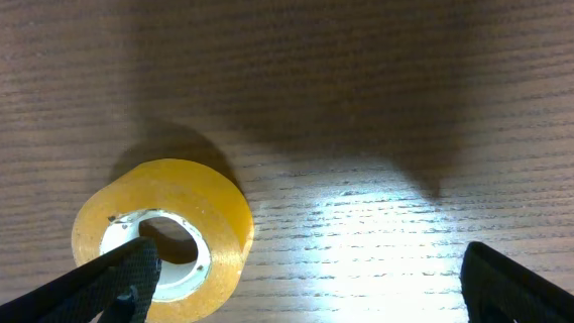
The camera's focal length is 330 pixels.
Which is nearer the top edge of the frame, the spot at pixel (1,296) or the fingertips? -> the fingertips
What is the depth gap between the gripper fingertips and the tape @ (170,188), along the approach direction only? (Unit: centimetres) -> around 1.0 centimetres
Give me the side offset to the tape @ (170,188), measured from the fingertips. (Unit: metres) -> left by 0.040 metres
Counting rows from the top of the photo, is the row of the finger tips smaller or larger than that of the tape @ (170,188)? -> larger
